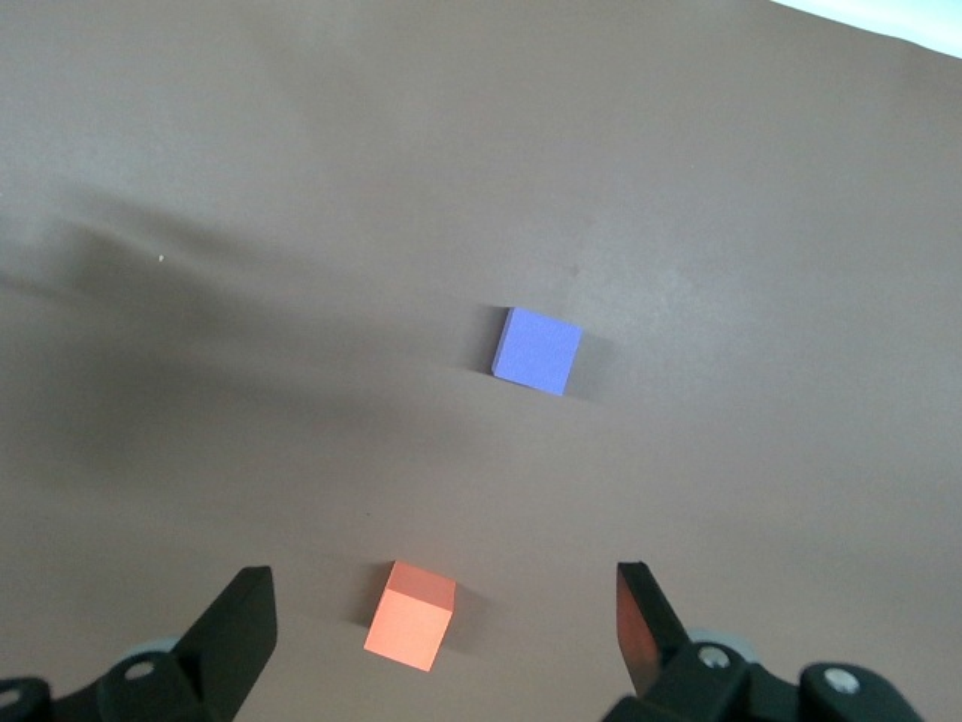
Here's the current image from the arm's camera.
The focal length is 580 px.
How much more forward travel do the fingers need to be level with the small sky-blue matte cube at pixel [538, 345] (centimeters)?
32.7 centimeters

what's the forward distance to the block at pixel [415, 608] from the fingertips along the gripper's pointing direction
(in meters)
0.323 meters

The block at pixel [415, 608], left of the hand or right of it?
left

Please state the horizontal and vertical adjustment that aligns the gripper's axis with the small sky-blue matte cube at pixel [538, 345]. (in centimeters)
right 5.9 centimeters / up 3.7 centimeters

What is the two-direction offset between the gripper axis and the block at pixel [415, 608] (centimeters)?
left 4.7 centimeters / down 19.3 centimeters

